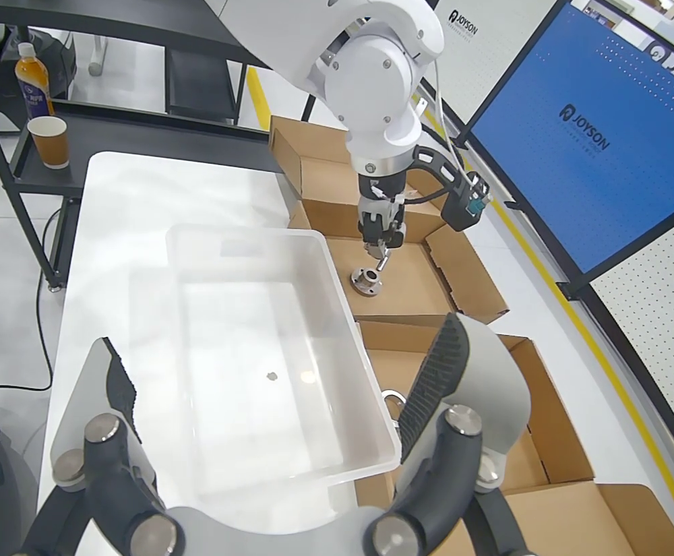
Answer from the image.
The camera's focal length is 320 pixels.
black shelf rack pixel ... 90,23
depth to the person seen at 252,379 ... can't see any person
